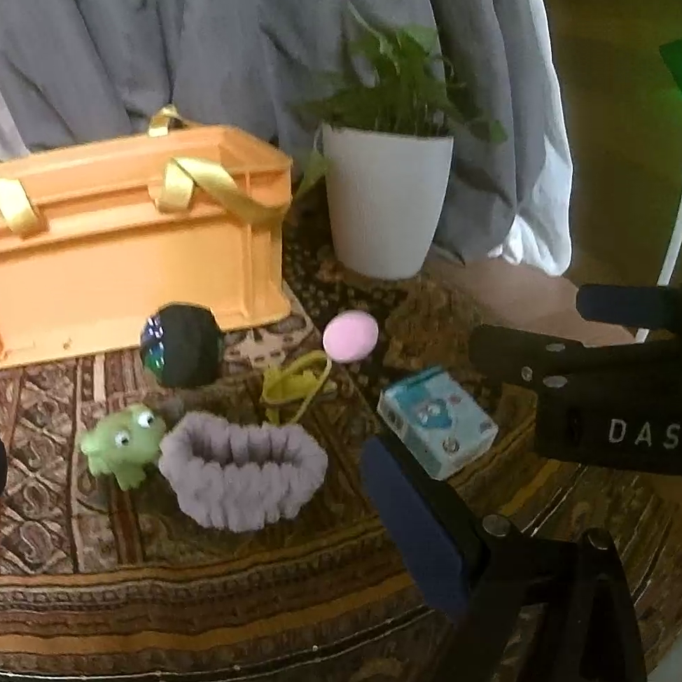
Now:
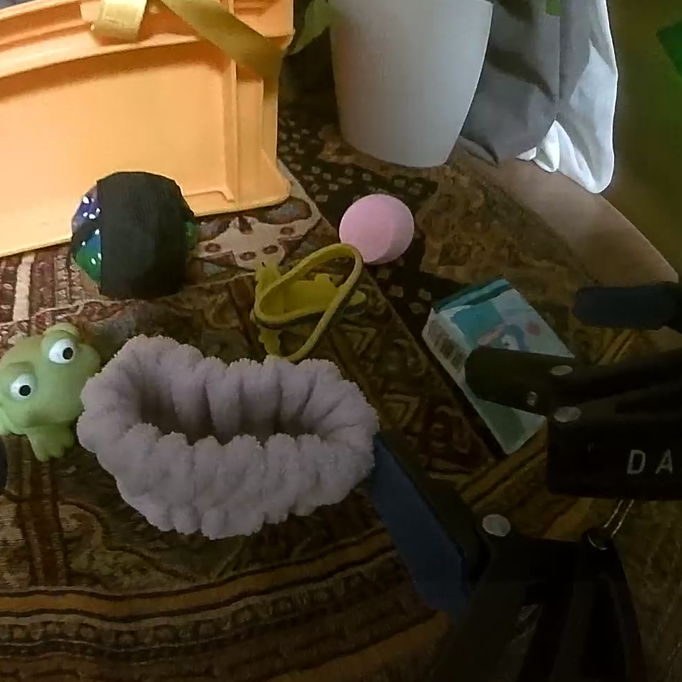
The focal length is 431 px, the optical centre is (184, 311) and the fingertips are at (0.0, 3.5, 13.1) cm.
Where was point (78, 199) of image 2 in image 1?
[143, 320]
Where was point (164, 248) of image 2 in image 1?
[204, 357]
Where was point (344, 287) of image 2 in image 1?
[319, 381]
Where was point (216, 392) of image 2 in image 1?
[236, 442]
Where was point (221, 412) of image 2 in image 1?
[238, 452]
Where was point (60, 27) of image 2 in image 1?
[133, 198]
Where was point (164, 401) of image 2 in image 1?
[205, 448]
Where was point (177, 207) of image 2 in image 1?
[213, 330]
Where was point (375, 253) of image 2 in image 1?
[348, 355]
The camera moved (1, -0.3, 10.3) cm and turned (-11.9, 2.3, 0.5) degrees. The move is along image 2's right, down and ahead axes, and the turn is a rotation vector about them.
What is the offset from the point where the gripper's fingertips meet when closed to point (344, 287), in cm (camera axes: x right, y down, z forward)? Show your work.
Same point in image 1: (319, 381)
Lens distortion: small
Corrected for the turn = (319, 381) rotated by (11.9, -2.3, -0.5) degrees = (299, 289)
Parallax in x = 299 − 344 = -45 px
Pixels from centre = 299 − 184 = 115 px
Depth = (focal length × move right − pixels from centre × move ahead) ÷ parallax = (431 × 1 − 115 × 10.3) ÷ (-45) = (431 − 1184.5) ÷ (-45) = -753.5 ÷ (-45) = 16.7 cm
Right of the camera ≈ 6.5 cm
Down from the camera ≈ -1.0 cm
Offset = (right, down, depth) − fingertips = (6.5, -1.0, 16.7) − (0.0, 3.5, 13.1) = (6.5, -4.5, 3.6) cm
Would the fingertips close on that exact spot? no
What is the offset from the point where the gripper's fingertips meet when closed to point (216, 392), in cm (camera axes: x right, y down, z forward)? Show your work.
Same point in image 1: (236, 442)
Lens distortion: too large to triangulate
Depth ≈ 11.7 cm
Right of the camera = (x − centre x) × depth ÷ focal length = (216 − 184) × 11.7 ÷ 431 = 0.9 cm
Down from the camera = (y − centre y) × depth ÷ focal length = (392 − 311) × 11.7 ÷ 431 = 2.2 cm
Offset = (right, down, depth) − fingertips = (0.9, 2.2, 11.7) − (0.0, 3.5, 13.1) = (0.9, -1.3, -1.4) cm
Would the fingertips close on that exact spot? maybe
